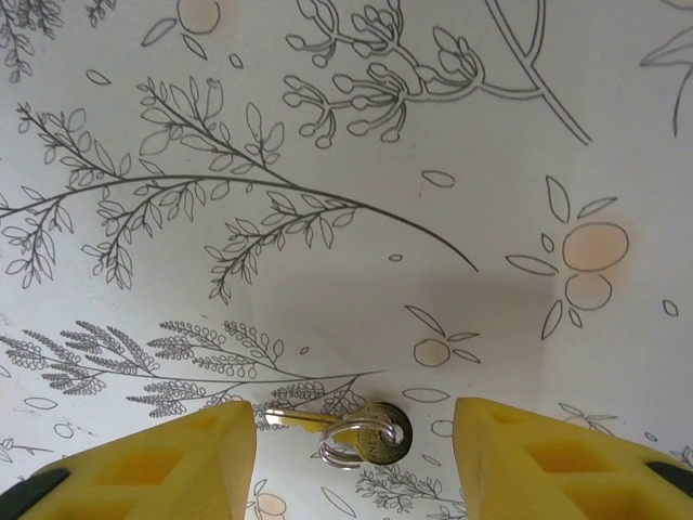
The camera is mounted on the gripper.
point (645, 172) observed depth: 8.1 centimeters
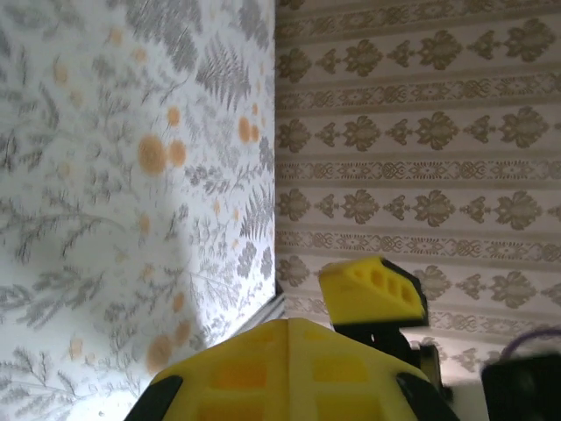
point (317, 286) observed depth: 71.2 centimeters
